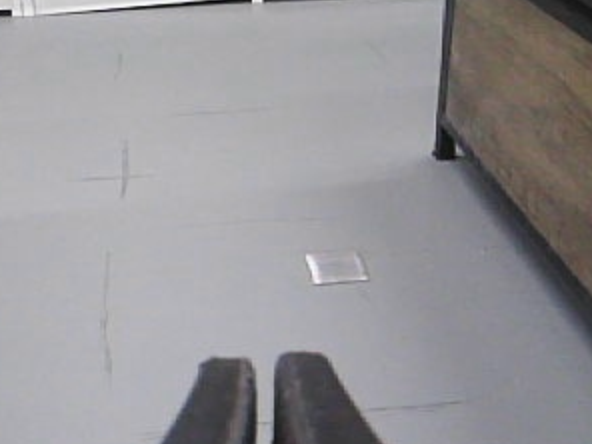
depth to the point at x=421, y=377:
1.74 metres
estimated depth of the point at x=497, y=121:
2.11 metres
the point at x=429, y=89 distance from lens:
3.05 metres
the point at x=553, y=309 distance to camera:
1.92 metres
